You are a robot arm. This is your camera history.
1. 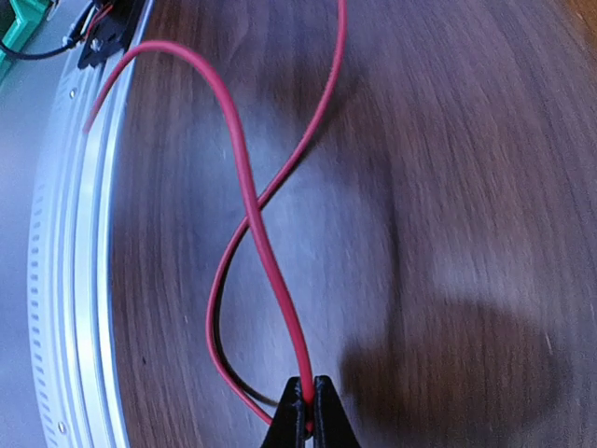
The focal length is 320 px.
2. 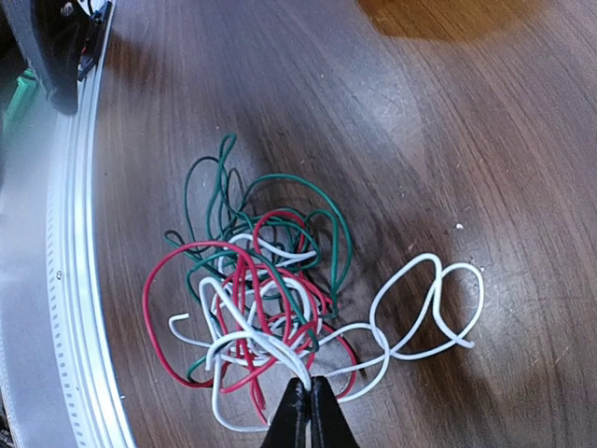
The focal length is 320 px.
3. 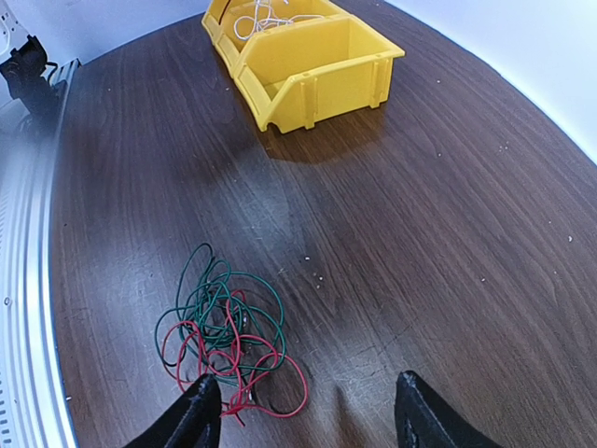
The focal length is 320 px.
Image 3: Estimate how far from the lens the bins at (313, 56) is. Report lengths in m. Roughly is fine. About 0.39 m.
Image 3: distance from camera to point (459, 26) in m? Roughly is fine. About 0.47 m.
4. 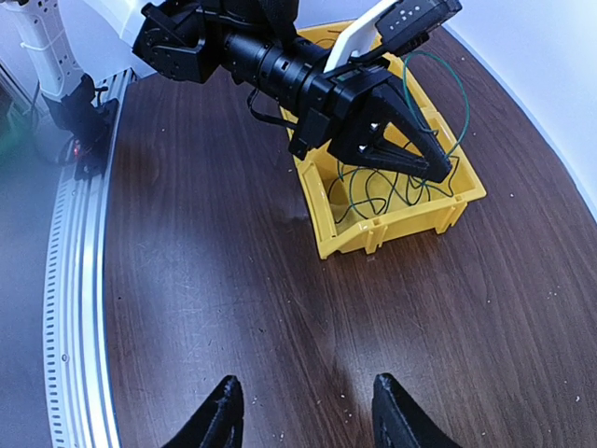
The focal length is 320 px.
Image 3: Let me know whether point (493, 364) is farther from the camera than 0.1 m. Yes.
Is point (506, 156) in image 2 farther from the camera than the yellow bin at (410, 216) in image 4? No.
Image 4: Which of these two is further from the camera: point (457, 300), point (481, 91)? Point (481, 91).
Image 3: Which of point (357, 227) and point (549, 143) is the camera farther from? Point (549, 143).
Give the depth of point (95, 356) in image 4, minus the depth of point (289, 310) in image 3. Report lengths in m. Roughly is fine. 0.07 m.
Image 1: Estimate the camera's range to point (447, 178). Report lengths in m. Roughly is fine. About 0.11 m.
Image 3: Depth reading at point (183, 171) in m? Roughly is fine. About 0.34 m.
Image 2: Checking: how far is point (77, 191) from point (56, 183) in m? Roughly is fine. About 0.08 m.
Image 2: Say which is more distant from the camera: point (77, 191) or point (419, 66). Point (77, 191).
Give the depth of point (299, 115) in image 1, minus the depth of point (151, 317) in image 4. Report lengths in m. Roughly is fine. -0.21 m.
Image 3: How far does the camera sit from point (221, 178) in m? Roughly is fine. About 0.33 m.
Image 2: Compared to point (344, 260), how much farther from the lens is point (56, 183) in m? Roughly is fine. About 0.17 m.
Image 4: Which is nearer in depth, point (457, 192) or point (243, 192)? Point (457, 192).
